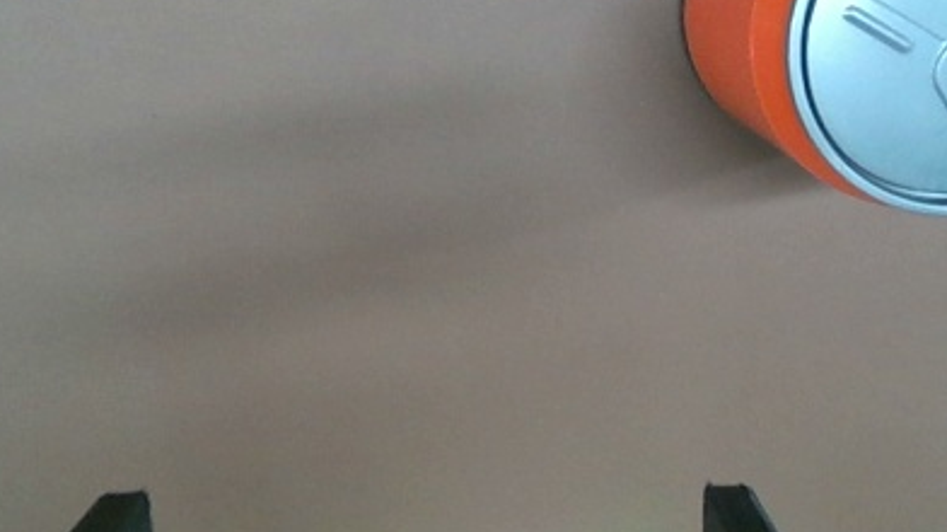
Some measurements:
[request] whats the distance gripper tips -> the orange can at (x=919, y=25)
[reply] 34.5 cm.
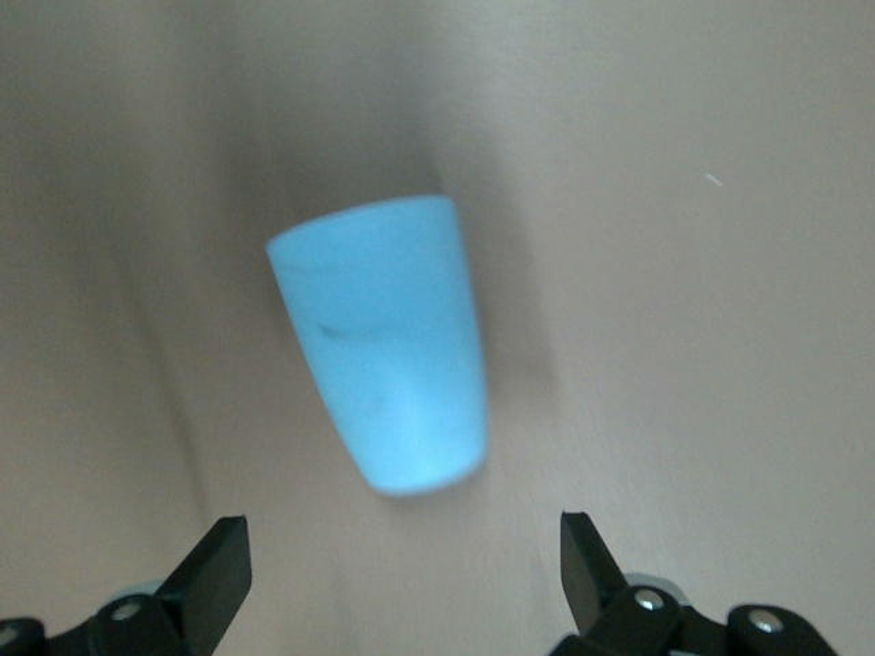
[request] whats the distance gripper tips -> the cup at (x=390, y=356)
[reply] 5.3 cm.
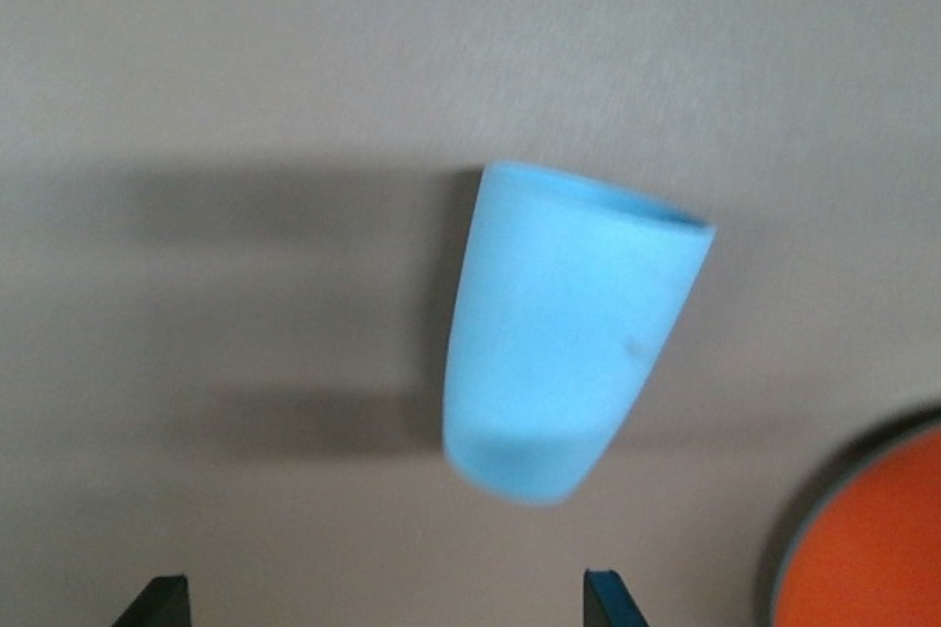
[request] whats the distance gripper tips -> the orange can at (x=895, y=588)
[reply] 18.0 cm.
